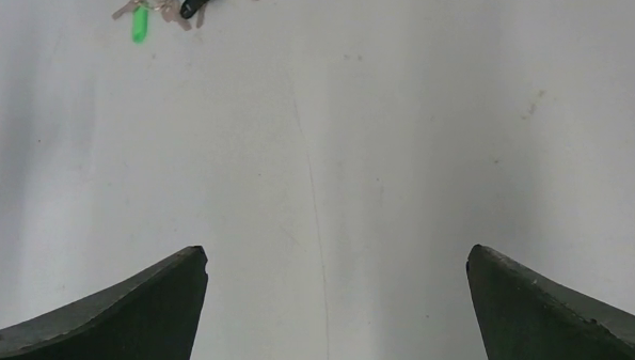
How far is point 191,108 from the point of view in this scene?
45.8 cm

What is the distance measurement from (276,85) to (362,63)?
8.2cm

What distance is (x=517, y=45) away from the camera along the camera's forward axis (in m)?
0.305

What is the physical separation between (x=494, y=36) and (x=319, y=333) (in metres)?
0.248

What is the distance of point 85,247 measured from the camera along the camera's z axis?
20.01 inches

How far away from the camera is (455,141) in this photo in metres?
0.316

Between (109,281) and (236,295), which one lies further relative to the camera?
(109,281)

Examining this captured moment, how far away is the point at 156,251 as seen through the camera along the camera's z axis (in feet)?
1.478

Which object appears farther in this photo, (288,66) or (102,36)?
(102,36)

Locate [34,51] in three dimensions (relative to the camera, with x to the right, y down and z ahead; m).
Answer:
(-0.376, -0.170, 0.633)

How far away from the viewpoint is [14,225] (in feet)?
1.938

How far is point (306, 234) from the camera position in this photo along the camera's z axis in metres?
0.365

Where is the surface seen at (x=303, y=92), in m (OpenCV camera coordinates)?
(-0.011, -0.073, 0.391)

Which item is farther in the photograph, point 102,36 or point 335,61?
point 102,36

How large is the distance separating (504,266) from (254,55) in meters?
0.355

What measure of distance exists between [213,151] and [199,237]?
0.265ft

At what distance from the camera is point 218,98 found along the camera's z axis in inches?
17.39

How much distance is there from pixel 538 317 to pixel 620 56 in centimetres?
24.6

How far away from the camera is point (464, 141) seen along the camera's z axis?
1.024 feet

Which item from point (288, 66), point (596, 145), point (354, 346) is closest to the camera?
point (596, 145)

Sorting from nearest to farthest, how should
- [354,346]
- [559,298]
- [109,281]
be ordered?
[559,298]
[354,346]
[109,281]

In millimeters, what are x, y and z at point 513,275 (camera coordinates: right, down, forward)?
(49, 24, 111)

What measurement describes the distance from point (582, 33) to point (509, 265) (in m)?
0.234
